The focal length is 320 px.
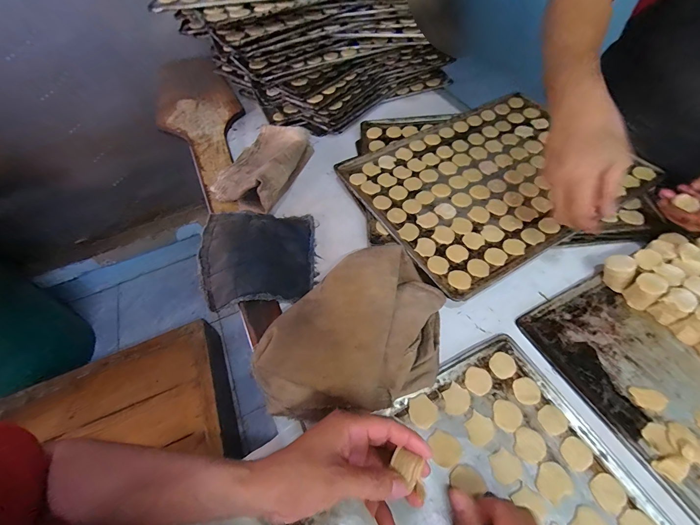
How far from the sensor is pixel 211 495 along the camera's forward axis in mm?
272

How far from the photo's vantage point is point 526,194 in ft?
1.730

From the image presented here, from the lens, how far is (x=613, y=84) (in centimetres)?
53.5

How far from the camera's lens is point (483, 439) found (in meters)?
0.347

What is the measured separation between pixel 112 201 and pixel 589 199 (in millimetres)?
1385

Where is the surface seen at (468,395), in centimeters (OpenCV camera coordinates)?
(14.0, 15.7, 37.3)

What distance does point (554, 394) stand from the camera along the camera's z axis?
368 millimetres

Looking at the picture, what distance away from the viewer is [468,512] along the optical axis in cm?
27.9

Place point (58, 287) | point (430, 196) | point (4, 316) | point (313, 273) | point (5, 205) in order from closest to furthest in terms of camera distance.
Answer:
point (313, 273) < point (430, 196) < point (5, 205) < point (4, 316) < point (58, 287)

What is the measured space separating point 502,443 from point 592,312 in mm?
226

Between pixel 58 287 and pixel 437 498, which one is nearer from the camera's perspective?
pixel 437 498

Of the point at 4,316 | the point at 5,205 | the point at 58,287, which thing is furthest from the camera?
the point at 58,287

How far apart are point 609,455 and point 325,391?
0.306 meters

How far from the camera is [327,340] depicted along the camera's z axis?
1.318 feet

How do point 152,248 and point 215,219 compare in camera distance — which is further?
point 152,248

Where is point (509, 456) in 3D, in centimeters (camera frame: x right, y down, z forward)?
(16.9, 20.5, 33.5)

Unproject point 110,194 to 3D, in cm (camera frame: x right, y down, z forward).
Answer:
(-84.7, -24.0, 112.0)

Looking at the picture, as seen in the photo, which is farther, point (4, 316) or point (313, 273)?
point (4, 316)

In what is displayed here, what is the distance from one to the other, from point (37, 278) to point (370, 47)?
1441 millimetres

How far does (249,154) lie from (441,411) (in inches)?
22.27

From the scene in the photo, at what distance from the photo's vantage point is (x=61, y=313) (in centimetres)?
127.4

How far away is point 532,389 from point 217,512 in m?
0.351

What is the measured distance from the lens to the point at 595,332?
414 millimetres
